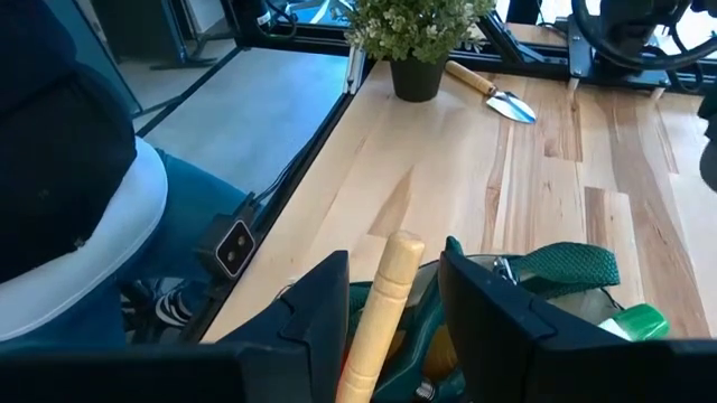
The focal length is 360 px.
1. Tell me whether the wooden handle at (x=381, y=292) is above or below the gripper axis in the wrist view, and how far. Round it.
3 centimeters down
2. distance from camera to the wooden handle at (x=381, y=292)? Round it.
Roughly 15 centimeters
